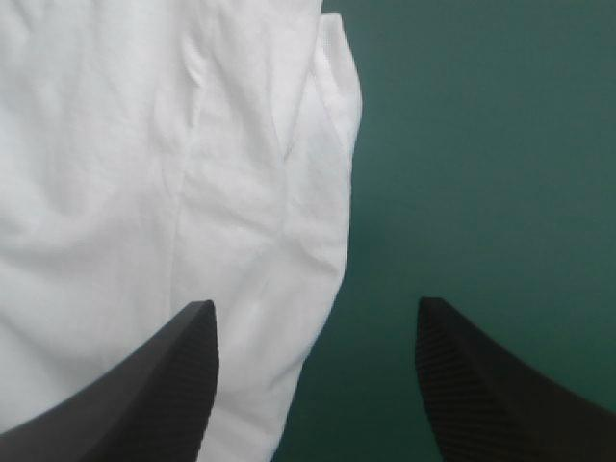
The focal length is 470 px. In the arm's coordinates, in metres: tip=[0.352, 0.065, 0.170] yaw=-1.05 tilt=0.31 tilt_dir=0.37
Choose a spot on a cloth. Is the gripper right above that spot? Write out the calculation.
Cloth: at (178, 134)
Where the gripper would land: (301, 278)
Offset right in the picture ≈ -0.051 m
Offset up in the picture ≈ 0.057 m
Picture right, in the arm's axes = (cos(yaw), sin(yaw)) = (cos(-1.05), sin(-1.05)) = (0.498, -0.867)
Picture up, in the arm's axes = (-sin(yaw), cos(yaw)) = (0.867, 0.498)
Move = offset right × picture right + offset up × picture up = -0.051 × (0.498, -0.867) + 0.057 × (0.867, 0.498) = (0.024, 0.073) m
Goal = tip + move = (0.352, 0.065) + (0.024, 0.073) = (0.376, 0.138) m
Distance to move = √(0.024² + 0.073²) = 0.077 m
Lined up (within 0.02 m)? 0.077 ≥ 0.02, so no
